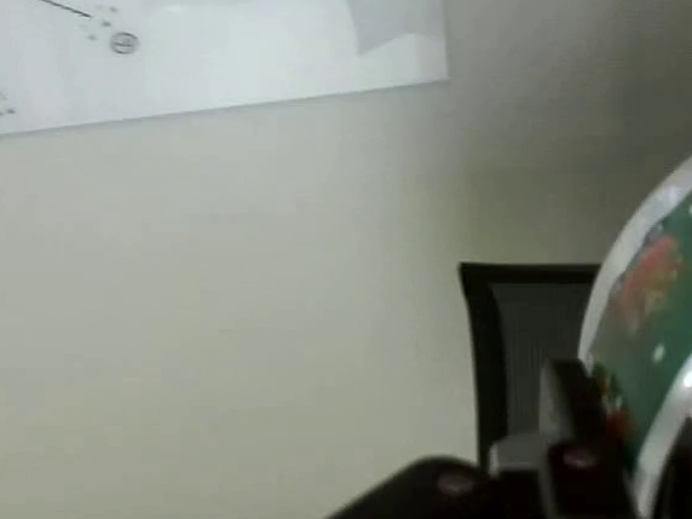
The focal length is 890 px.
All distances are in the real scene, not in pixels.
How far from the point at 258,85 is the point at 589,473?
1220 millimetres

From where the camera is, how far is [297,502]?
168.2 centimetres

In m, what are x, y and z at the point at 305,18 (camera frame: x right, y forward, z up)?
(-0.052, 1.261, 0.329)

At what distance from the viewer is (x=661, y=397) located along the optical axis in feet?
0.421

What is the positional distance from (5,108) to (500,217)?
731 millimetres

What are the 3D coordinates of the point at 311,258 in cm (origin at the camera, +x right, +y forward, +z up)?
(-5.2, 143.5, 0.0)

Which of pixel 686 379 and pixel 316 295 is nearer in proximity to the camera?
pixel 686 379

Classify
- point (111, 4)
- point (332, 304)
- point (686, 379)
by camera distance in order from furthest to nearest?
1. point (332, 304)
2. point (111, 4)
3. point (686, 379)

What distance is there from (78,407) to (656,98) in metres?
1.060

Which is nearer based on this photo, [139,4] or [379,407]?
[139,4]

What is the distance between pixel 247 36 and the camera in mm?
1267

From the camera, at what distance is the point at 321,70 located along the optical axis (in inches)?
50.99

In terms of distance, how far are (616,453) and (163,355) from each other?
1417 mm

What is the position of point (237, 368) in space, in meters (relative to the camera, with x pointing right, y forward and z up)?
(-0.181, 1.524, -0.186)

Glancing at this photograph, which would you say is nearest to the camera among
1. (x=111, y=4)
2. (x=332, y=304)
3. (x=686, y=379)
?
(x=686, y=379)

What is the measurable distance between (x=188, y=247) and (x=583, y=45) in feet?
2.191

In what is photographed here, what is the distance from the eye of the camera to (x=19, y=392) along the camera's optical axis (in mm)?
1498

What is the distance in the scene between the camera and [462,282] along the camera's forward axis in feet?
2.998

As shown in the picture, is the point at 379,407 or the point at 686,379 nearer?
the point at 686,379

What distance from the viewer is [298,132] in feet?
4.367

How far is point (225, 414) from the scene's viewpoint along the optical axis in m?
1.568

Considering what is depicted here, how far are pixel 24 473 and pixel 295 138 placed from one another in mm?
769

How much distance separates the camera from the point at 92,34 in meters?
1.242
